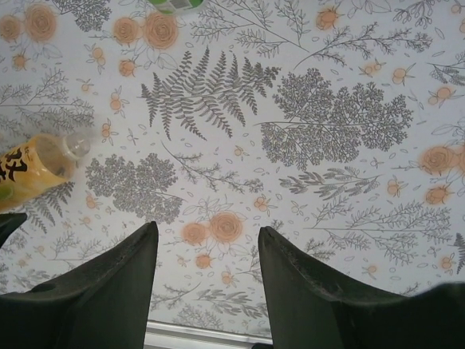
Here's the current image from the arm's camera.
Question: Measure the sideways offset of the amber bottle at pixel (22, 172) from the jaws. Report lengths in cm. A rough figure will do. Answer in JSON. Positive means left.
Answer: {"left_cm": 21}

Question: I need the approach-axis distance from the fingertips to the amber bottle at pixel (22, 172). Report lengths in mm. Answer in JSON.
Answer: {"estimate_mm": 156}

